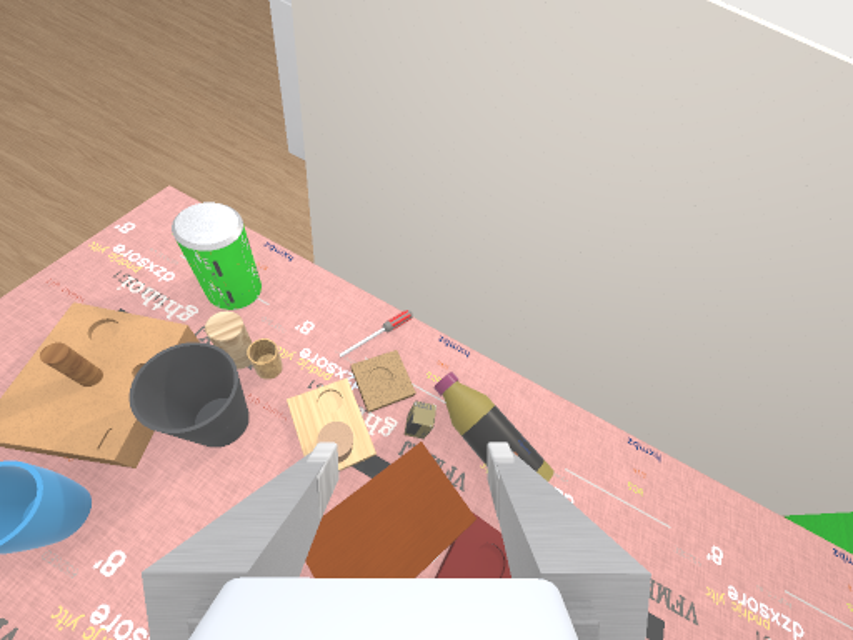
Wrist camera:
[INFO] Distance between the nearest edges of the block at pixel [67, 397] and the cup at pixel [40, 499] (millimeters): 15 mm
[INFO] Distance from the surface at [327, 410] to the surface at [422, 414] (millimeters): 114 mm
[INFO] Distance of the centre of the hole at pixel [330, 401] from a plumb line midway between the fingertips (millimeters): 120 mm
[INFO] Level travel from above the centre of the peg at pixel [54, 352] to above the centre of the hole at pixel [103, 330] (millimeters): 52 mm
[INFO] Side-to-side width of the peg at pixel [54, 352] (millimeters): 19 mm
